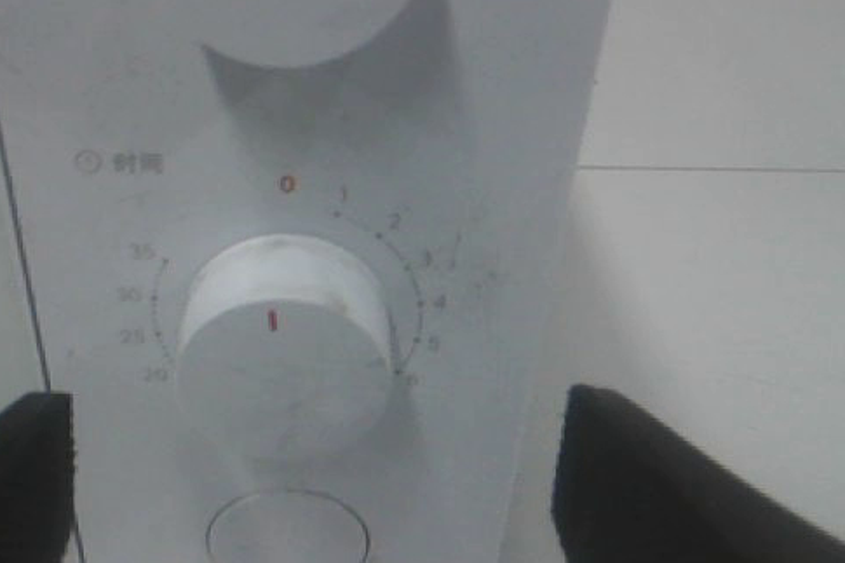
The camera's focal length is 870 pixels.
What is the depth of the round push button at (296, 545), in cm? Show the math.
Physical span ≈ 3.5 cm
Edges: (208, 545), (366, 545)
Span in pixels = 366 - 208 = 158 px
Depth = focal length · physical span / span in pixels = 870 · 3.5 / 158 = 19.3 cm
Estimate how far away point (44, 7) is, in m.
0.131
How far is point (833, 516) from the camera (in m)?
0.249
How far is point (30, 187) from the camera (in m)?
0.148
